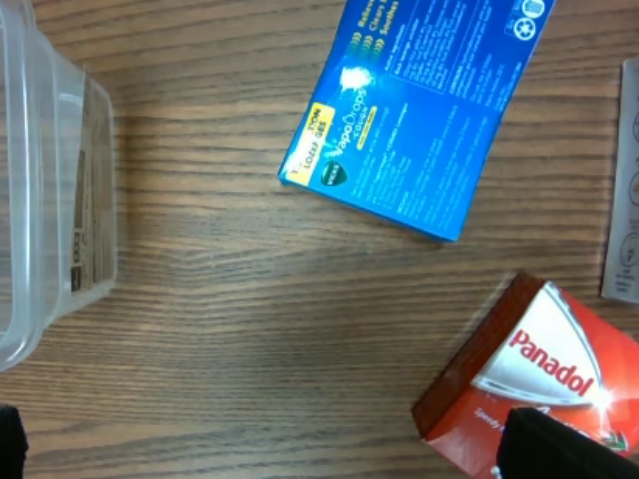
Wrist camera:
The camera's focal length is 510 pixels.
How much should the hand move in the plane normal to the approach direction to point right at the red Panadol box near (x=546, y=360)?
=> 12.2 cm to the right and 5.7 cm down.
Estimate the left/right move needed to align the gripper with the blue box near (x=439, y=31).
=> 7.6 cm to the right.
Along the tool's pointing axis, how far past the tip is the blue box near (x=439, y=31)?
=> 15.7 cm.
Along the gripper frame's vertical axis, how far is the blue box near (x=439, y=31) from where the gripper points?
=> 6.8 cm up.
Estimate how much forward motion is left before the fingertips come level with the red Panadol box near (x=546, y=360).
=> 10.1 cm.
